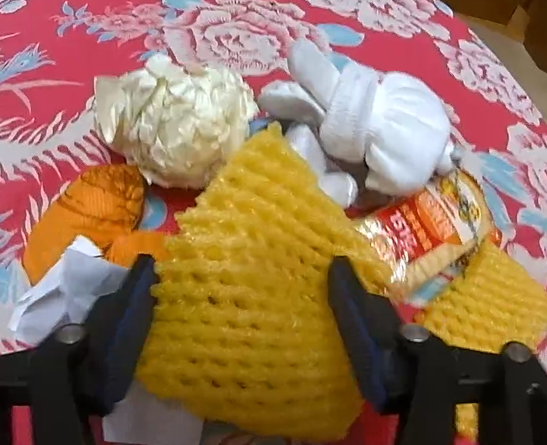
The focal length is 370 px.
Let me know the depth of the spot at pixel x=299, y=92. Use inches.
About 5.9 in
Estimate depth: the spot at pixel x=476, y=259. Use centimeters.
About 14.3 cm
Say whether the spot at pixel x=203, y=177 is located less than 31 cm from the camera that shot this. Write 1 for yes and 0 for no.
1
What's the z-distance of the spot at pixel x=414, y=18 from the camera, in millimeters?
About 298 mm
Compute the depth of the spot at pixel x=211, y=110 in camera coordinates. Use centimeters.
About 11.9 cm
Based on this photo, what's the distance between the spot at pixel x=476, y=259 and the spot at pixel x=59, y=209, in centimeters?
About 17.2 cm
